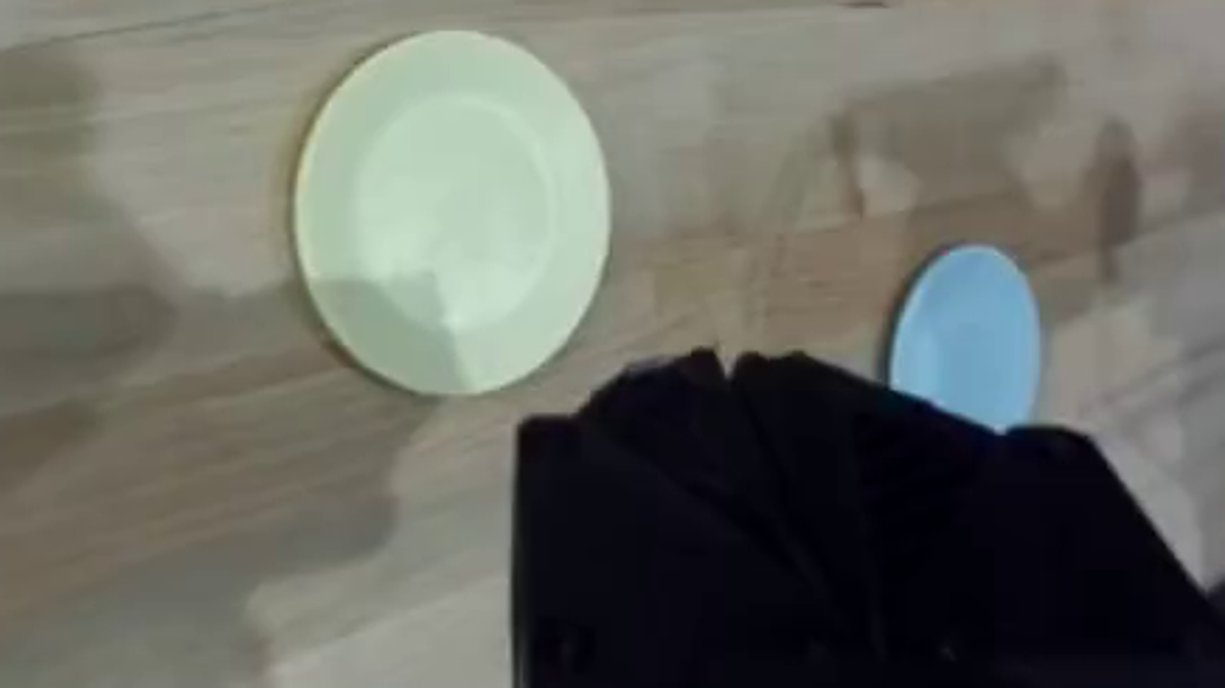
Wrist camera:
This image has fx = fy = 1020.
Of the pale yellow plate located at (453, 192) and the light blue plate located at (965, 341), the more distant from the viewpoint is the light blue plate.
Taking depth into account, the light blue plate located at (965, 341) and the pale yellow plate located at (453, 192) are 28.5 centimetres apart.
